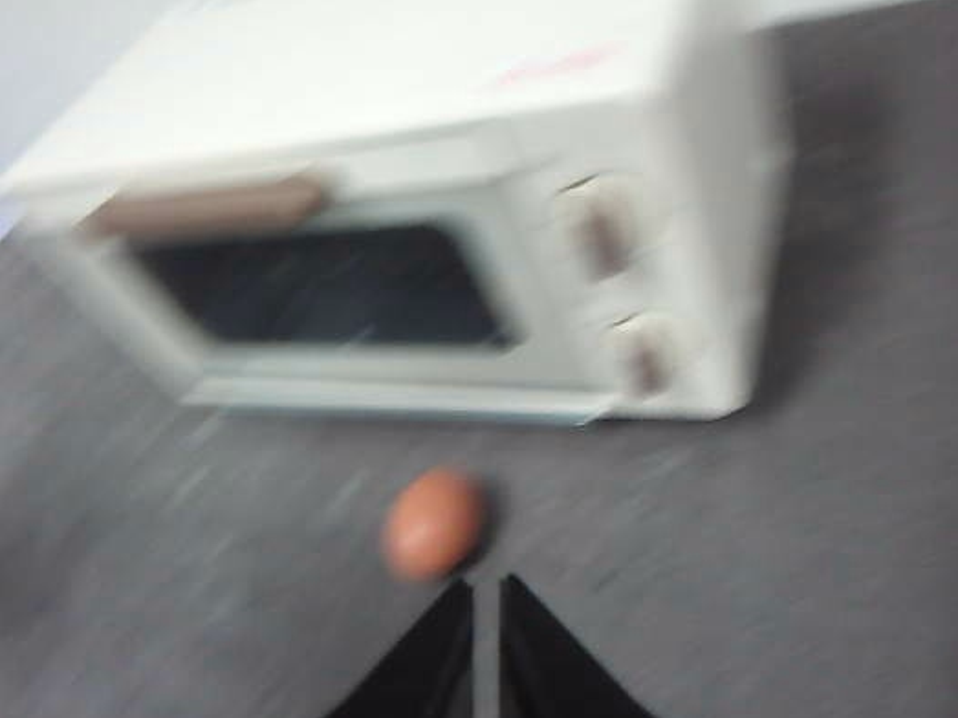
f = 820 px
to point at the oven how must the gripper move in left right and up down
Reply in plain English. You'd go 2.4 centimetres left and 0.6 centimetres up.
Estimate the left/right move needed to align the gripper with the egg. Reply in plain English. I'd say 2.4 centimetres left.
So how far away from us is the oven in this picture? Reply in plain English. About 37.3 centimetres from the camera.
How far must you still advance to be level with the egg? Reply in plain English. Approximately 24.8 centimetres.
